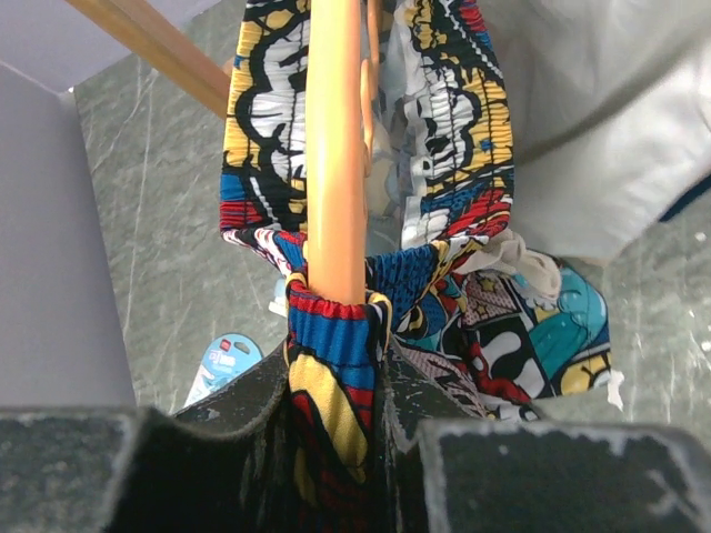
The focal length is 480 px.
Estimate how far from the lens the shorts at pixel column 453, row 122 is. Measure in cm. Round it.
24 centimeters

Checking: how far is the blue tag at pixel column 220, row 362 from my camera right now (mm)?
545 millimeters

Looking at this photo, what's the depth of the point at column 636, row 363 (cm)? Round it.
41 centimeters

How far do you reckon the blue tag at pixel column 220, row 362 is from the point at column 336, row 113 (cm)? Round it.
49 centimeters

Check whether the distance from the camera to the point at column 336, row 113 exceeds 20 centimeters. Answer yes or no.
No

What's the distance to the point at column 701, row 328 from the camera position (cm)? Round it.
40 centimeters

